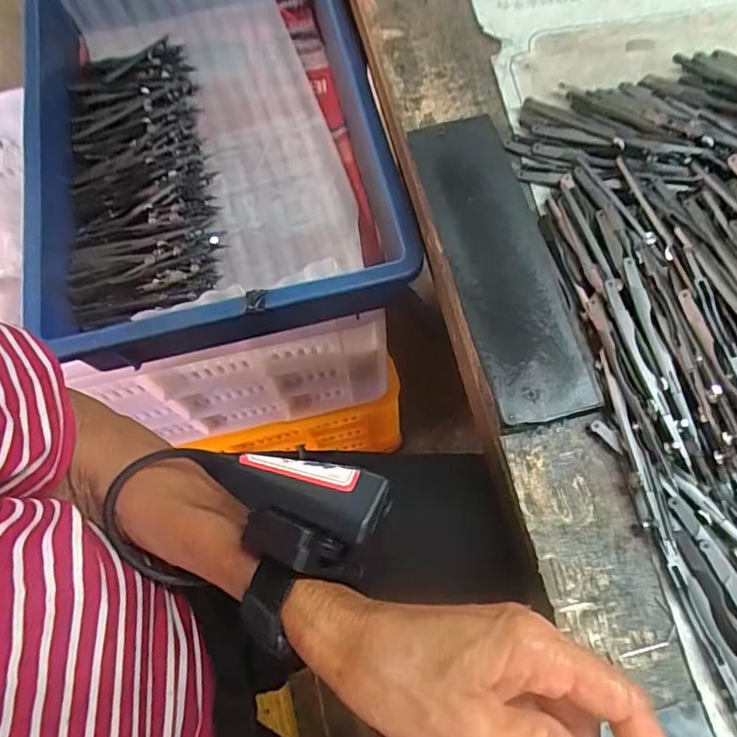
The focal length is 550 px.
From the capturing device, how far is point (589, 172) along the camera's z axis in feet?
1.157

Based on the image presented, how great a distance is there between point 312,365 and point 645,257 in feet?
1.165

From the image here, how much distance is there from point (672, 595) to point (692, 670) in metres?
0.033

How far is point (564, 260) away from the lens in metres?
0.342

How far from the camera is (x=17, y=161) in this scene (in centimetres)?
61.1

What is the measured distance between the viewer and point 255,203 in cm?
50.1

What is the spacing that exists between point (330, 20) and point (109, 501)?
0.433 meters

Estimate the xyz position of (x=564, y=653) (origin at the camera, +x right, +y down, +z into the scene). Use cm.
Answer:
(6.9, 10.1, 19.5)

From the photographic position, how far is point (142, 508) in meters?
0.271

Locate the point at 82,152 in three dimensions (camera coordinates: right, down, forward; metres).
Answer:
(-0.255, -0.192, 0.494)

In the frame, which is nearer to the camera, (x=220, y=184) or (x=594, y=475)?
(x=594, y=475)

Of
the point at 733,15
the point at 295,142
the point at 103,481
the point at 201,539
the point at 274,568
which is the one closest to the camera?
the point at 274,568

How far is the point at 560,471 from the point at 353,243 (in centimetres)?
26.1

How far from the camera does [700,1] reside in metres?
0.428

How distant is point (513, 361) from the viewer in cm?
31.2

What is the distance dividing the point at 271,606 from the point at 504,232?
247 mm

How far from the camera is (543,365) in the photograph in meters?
0.310

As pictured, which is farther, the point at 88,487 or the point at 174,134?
the point at 174,134

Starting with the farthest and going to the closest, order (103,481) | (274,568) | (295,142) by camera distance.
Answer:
(295,142)
(103,481)
(274,568)

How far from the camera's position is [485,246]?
0.340 m

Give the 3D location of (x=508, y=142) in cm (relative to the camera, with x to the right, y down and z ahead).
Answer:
(9.5, -15.2, 37.3)

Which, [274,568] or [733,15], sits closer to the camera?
[274,568]

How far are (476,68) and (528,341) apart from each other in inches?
8.60
